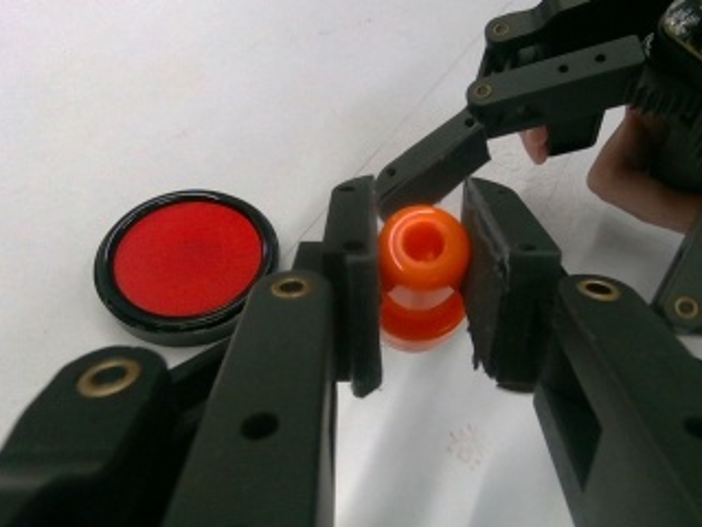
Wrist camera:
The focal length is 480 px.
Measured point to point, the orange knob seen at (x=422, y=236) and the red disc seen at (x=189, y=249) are 119 mm apart.
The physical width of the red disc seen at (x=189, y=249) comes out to 55 mm.
